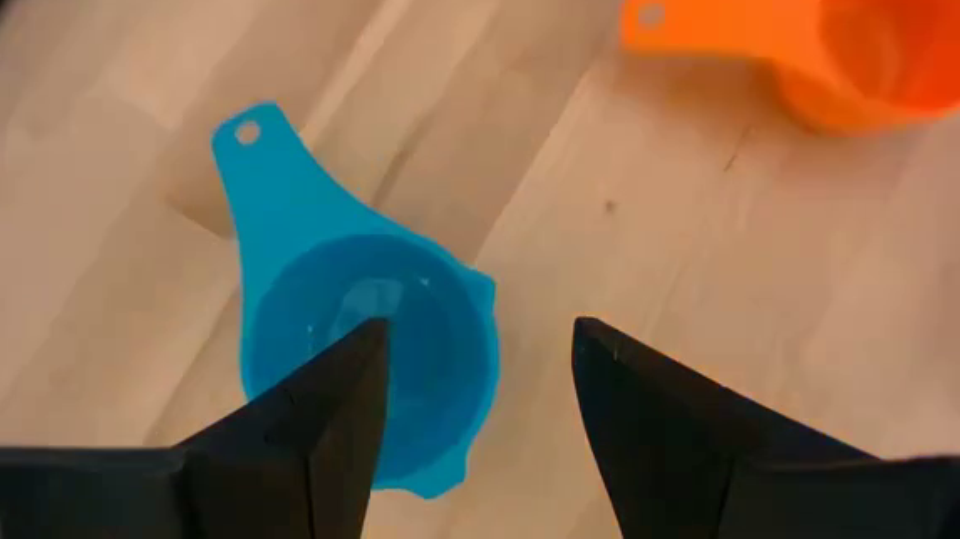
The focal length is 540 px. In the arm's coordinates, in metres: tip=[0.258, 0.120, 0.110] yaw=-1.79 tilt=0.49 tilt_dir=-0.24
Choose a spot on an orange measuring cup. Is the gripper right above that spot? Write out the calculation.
Orange measuring cup: at (877, 37)
Spot straight below the gripper: (459, 333)
Gap right in the picture ≈ 0.178 m
Gap up in the picture ≈ 0.122 m
Picture right, in the arm's axes = (cos(yaw), sin(yaw)) = (cos(-1.79), sin(-1.79)) = (-0.217, -0.976)
Picture up, in the arm's axes = (-sin(yaw), cos(yaw)) = (0.976, -0.217)
Move = gap right · picture right + gap up · picture up = 0.178 · (-0.217, -0.976) + 0.122 · (0.976, -0.217) = (0.080, -0.200) m
Goal = tip + move = (0.258, 0.120) + (0.080, -0.200) = (0.338, -0.080) m
Length of the move = √(0.080² + (-0.200)²) = 0.215 m
Lined up (within 0.02 m)? 0.215 ≥ 0.02, so no
